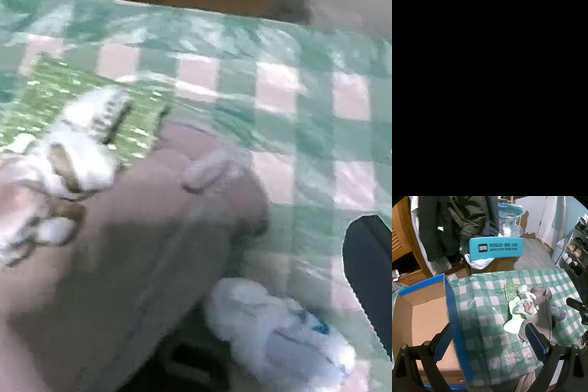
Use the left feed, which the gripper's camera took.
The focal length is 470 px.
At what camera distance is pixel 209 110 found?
32.7 centimetres

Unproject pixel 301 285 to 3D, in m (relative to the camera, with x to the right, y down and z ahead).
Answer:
(0.068, 0.059, 0.293)

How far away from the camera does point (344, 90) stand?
1.093 feet

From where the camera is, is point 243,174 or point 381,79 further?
point 381,79

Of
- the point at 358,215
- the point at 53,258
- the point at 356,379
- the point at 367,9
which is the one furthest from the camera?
the point at 367,9

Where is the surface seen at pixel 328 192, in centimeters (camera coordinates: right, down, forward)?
(9.1, 0.0, 31.4)

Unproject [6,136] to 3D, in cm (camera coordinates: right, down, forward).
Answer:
(-13.0, -3.7, 30.0)

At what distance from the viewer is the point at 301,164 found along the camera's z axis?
319 mm

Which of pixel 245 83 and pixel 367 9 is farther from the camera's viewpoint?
pixel 367 9

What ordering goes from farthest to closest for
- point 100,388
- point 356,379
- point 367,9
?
point 367,9 → point 356,379 → point 100,388

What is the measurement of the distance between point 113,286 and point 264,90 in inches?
7.10

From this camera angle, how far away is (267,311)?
9.85 inches

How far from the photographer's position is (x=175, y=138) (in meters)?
0.269

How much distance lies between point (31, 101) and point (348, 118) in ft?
0.758

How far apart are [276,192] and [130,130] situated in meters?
0.107

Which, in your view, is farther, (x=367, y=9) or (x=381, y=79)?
(x=367, y=9)

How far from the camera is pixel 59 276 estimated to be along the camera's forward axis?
0.792 feet

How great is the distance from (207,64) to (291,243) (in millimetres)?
142

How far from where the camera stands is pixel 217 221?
0.826 ft

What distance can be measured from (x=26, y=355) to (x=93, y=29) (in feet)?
0.784

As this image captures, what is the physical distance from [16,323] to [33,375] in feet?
0.106

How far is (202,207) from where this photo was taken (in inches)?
9.86

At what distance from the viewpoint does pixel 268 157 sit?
32.0 centimetres
